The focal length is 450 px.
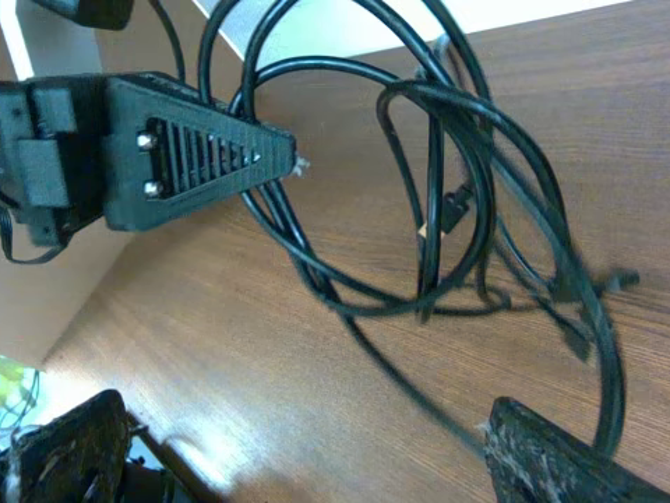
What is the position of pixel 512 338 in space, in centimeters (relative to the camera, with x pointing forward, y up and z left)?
(40.9, -7.7, -15.7)

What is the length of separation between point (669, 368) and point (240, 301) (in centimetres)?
48.6

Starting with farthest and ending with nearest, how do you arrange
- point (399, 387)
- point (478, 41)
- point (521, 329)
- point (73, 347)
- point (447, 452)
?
point (73, 347) → point (478, 41) → point (399, 387) → point (521, 329) → point (447, 452)

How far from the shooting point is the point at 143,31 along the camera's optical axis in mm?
902

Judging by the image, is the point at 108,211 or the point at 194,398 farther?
the point at 194,398

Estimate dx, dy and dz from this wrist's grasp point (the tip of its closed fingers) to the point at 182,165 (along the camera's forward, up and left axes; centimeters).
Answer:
(10.6, 7.3, 6.4)

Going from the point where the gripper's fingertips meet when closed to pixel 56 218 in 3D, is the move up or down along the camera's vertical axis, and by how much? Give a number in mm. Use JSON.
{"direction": "up", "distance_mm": 48}

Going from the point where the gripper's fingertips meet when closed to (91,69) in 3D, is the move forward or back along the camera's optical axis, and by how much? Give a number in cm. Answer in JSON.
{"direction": "forward", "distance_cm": 10.8}

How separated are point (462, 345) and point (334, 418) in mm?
148

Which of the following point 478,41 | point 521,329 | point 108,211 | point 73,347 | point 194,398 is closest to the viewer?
point 108,211

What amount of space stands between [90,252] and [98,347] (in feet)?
0.731

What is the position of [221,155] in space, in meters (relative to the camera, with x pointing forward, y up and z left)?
(0.201, 0.043, 0.051)

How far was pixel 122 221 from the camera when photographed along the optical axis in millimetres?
200

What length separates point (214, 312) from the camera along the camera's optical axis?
667 millimetres

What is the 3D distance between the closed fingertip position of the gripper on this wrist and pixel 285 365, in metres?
0.454

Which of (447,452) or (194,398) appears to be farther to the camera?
(194,398)

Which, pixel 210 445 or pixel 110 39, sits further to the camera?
pixel 110 39

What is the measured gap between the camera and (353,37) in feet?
2.767

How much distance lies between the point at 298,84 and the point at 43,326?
71.7 centimetres

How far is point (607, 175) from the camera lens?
45.0 cm

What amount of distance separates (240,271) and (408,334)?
313 millimetres

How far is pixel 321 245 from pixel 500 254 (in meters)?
0.241

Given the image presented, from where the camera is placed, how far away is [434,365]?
435 mm

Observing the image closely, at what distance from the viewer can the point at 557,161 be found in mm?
490

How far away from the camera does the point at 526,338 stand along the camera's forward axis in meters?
0.403

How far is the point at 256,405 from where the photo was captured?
524 millimetres

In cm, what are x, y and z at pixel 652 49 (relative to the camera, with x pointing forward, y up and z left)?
(50.7, 21.9, -34.5)
